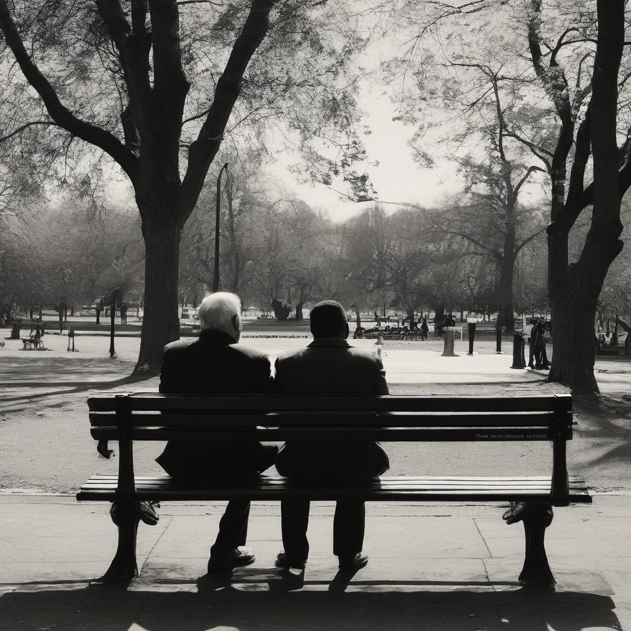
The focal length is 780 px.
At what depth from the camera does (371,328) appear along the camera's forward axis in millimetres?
52594

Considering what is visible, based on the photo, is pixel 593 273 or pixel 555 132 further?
pixel 555 132

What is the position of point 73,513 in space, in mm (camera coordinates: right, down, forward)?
(-1635, 1339, 5254)

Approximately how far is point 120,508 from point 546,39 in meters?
13.3

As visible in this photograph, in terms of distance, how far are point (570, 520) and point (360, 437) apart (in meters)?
2.10

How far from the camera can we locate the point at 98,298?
68438 mm

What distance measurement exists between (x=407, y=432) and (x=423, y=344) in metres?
37.8

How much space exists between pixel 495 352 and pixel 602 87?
75.8 ft

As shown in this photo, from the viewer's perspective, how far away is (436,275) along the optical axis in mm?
55406

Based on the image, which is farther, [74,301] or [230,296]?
[74,301]

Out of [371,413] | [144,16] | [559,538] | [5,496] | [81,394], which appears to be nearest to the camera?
[371,413]

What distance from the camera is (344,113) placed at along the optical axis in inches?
685

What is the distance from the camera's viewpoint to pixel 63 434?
866 centimetres

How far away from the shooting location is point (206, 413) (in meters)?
3.78

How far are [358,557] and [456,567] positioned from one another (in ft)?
1.68

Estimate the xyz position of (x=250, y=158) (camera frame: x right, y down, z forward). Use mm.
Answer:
(-1604, -3868, 19172)

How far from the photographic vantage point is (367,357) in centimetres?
400

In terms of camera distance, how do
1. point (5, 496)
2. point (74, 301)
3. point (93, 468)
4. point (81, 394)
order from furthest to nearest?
point (74, 301) → point (81, 394) → point (93, 468) → point (5, 496)

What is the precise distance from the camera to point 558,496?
378 centimetres

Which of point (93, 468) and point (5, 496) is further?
point (93, 468)

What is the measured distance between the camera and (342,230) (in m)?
67.1

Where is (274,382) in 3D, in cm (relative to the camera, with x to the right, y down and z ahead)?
(-22, 35, 409)

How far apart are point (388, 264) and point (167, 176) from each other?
4804 cm
